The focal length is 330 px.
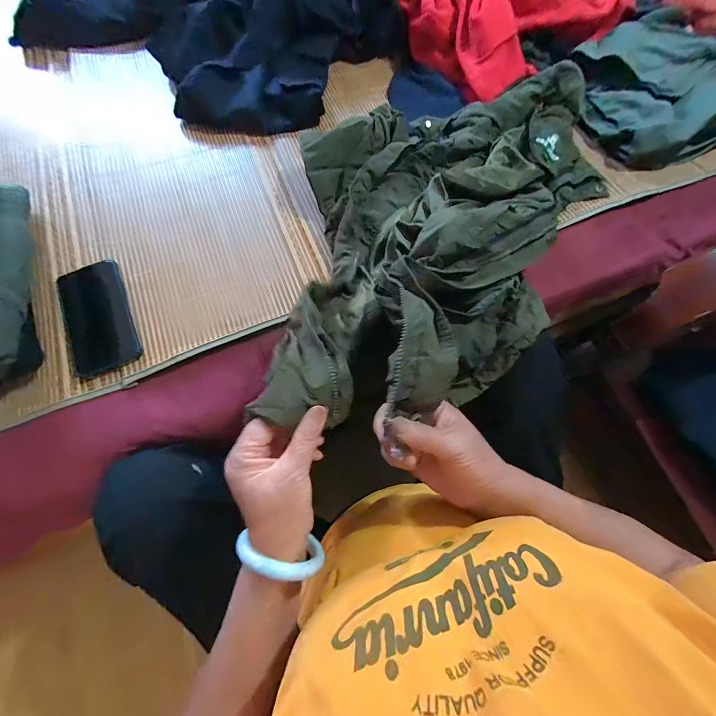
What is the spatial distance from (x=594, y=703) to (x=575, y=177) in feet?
2.044

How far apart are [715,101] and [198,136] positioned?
872mm

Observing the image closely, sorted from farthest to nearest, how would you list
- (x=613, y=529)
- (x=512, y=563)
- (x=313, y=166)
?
(x=313, y=166), (x=613, y=529), (x=512, y=563)

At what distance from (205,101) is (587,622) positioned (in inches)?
30.72

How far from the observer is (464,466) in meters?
0.286

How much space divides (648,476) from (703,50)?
0.732 metres

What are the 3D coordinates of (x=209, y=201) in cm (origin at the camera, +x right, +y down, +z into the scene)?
(-23.5, -24.8, 51.7)

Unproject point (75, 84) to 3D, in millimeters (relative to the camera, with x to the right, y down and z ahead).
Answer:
(-517, -501, 599)

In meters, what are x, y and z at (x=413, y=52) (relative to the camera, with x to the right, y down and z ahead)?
(0.108, -0.598, 0.639)

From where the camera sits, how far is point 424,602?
0.736 feet

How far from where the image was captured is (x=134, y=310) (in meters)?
0.434

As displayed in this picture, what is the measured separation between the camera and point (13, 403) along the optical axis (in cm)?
38.2

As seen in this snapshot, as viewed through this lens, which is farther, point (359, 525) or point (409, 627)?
point (359, 525)

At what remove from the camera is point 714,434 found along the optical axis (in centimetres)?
53.7

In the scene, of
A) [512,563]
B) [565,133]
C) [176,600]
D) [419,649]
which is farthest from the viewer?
[565,133]

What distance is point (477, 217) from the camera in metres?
0.406

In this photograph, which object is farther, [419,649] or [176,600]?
[176,600]

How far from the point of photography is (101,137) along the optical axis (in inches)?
21.95

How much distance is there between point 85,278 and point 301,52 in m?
0.530

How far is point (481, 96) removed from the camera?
0.594 metres

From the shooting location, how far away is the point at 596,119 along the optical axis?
22.31 inches

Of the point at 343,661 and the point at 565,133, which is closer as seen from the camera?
the point at 343,661

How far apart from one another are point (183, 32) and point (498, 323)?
2.340ft
